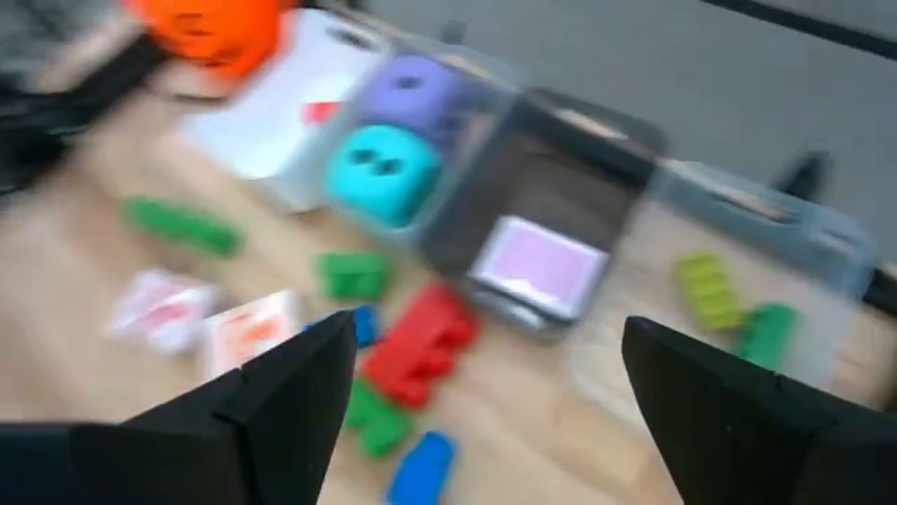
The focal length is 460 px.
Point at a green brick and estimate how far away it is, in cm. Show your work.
Position in the image: (374, 415)
Edges: (359, 436), (387, 400)
Size in pixels = √((387 - 359)² + (436 - 400)²) = 46 px
Actual size ≈ 3.6 cm
Distance = focal length × actual size / size in pixels = 460 × 3.6 / 46 = 36.0 cm
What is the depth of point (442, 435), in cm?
34.8
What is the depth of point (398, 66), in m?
0.43
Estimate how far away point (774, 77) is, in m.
1.51
